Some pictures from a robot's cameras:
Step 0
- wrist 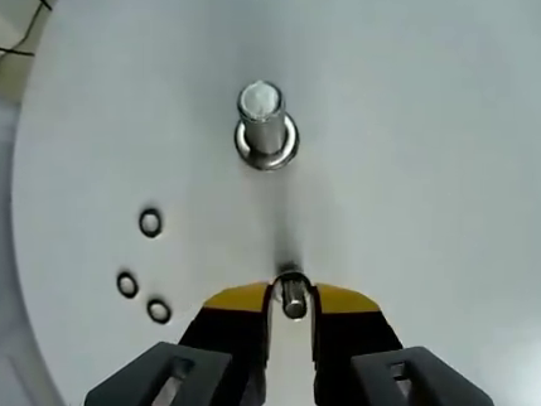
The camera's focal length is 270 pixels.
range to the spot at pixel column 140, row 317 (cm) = 16.1
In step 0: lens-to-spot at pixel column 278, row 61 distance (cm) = 16.7
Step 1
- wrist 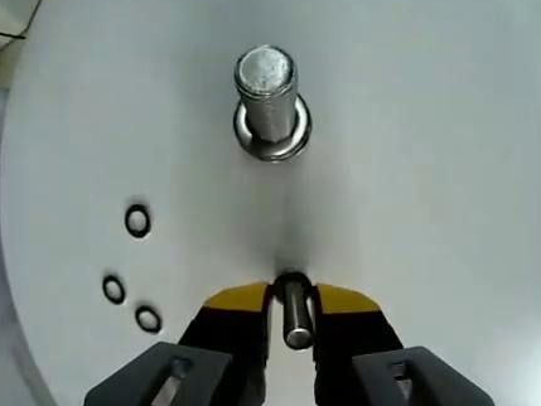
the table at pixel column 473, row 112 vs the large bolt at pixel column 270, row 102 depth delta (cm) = 5.5
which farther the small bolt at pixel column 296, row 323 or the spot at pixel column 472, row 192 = spot at pixel column 472, row 192
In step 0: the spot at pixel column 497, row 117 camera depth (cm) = 15.7
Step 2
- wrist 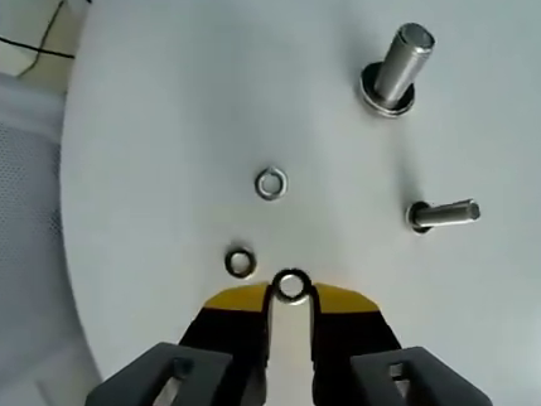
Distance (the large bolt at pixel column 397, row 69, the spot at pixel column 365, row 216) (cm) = 8.4
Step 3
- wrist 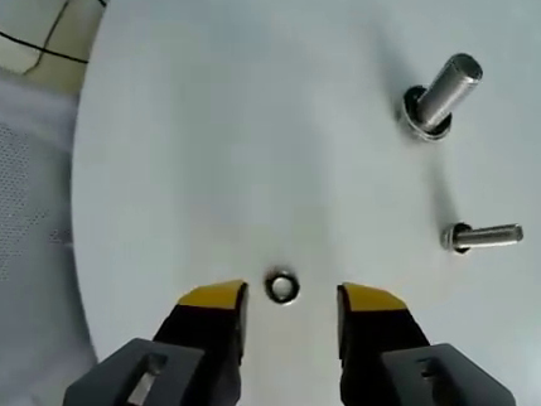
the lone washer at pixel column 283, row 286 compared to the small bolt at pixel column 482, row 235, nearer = small bolt
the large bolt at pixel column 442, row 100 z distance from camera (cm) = 11.1
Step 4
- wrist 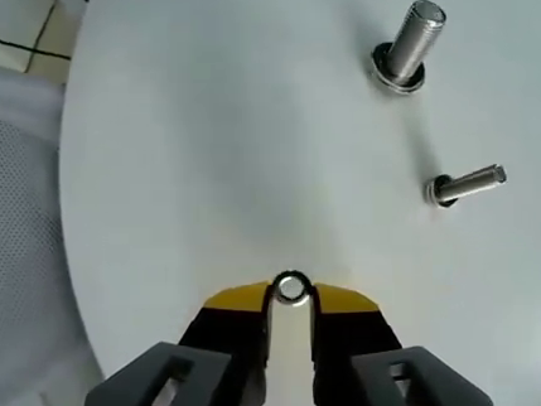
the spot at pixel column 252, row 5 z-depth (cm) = 16.7
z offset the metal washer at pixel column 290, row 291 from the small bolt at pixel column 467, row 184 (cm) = 2.9
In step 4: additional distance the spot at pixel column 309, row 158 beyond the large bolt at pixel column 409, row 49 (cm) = 4.3
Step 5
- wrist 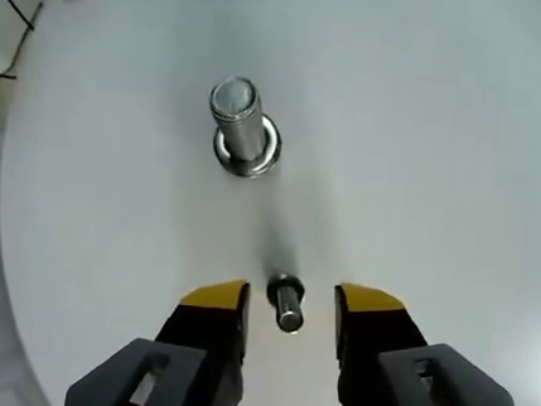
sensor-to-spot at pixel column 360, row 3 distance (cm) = 17.2
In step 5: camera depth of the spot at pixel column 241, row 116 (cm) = 9.1
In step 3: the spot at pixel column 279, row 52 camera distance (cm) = 17.1
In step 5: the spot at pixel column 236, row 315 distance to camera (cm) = 8.2
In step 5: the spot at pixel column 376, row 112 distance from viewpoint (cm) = 15.9
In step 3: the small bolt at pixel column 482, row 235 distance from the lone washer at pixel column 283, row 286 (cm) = 11.3
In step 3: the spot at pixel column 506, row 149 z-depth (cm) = 14.4
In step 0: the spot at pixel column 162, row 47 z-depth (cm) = 17.2
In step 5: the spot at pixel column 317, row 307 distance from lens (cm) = 14.5
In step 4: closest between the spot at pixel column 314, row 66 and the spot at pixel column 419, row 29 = spot at pixel column 419, row 29
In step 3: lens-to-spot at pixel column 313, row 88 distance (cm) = 16.4
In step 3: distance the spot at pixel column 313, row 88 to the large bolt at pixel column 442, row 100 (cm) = 8.5
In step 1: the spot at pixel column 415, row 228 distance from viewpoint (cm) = 13.1
